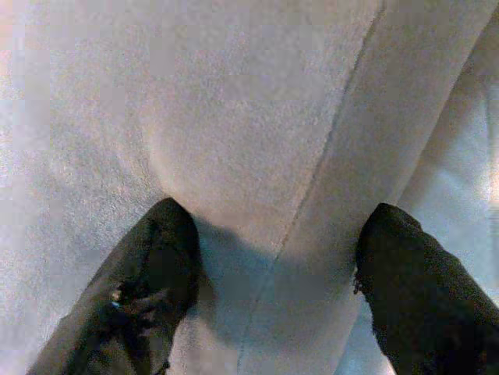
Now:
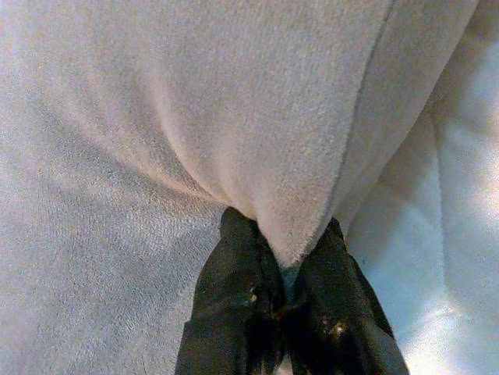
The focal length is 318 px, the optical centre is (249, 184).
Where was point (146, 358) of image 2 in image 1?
hidden
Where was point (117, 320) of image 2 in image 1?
hidden
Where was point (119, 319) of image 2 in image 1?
hidden
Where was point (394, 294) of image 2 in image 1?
hidden
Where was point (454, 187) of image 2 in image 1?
out of view
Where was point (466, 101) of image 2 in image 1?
out of view
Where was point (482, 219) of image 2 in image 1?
out of view
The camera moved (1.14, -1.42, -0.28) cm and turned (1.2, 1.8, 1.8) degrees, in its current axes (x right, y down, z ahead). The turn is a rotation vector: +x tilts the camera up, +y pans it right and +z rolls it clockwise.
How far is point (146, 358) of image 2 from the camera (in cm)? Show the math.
In image 1: hidden, so can't triangulate
Depth ≈ 10.5 cm
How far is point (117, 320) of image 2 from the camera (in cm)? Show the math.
In image 1: hidden, so can't triangulate
Depth ≈ 11.1 cm
